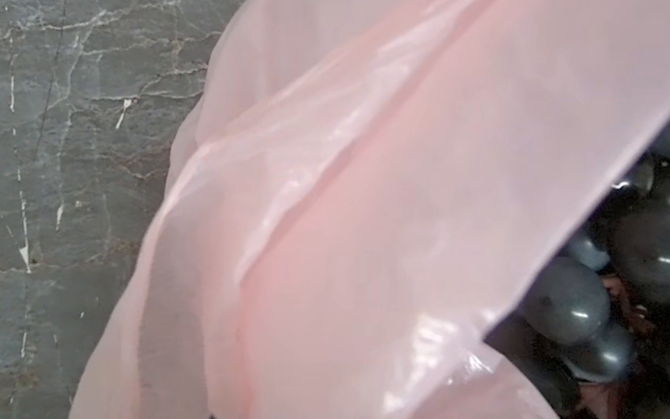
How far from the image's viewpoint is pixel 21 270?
134 mm

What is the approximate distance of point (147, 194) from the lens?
5.73 inches

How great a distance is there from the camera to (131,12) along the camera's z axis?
0.15 metres

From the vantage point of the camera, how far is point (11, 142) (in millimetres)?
135

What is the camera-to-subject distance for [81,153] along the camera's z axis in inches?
5.53

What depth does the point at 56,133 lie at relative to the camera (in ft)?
0.46

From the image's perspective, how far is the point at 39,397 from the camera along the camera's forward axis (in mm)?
133

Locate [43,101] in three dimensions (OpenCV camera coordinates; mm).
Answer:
(-82, -28, 138)

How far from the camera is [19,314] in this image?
0.13 metres

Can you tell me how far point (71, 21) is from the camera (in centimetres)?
14.2
